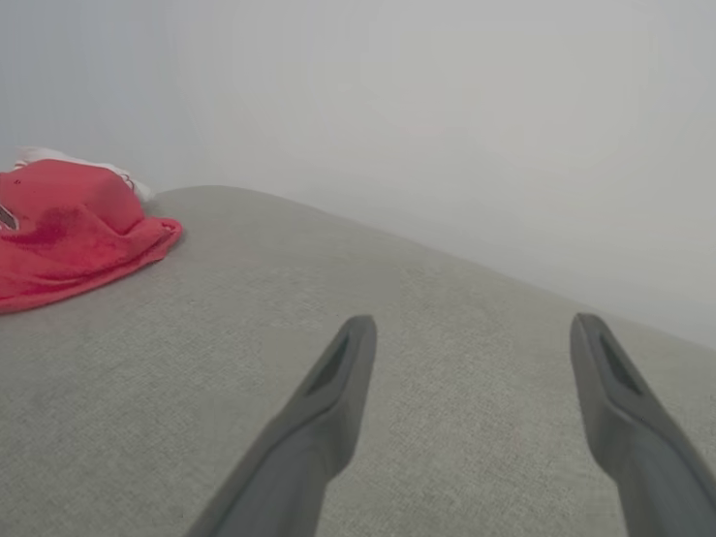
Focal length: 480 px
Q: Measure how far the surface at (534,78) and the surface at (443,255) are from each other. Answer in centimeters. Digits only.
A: 20.8
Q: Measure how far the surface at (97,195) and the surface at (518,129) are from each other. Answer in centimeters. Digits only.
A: 39.6
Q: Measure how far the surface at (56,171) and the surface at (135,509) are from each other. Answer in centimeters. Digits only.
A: 30.5
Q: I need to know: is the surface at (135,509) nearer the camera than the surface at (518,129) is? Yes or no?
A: Yes
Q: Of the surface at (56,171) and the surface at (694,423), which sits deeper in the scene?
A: surface at (56,171)
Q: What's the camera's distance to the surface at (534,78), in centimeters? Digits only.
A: 45.6
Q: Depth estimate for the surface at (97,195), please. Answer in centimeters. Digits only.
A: 43.3
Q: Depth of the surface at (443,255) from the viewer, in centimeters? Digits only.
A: 44.6
